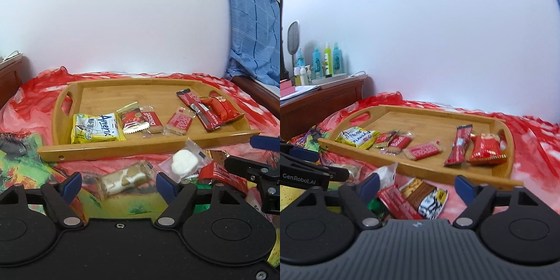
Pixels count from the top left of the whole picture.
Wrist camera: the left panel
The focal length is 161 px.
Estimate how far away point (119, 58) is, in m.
0.602
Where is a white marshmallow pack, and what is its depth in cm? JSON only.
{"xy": [184, 161], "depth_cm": 18.1}
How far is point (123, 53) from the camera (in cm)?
59.0
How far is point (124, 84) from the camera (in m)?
0.398
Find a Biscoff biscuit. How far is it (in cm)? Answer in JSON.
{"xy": [152, 122], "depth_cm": 25.1}
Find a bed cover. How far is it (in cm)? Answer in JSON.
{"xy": [13, 168], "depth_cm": 20.1}
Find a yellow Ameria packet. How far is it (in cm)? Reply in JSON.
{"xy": [96, 128], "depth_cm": 22.8}
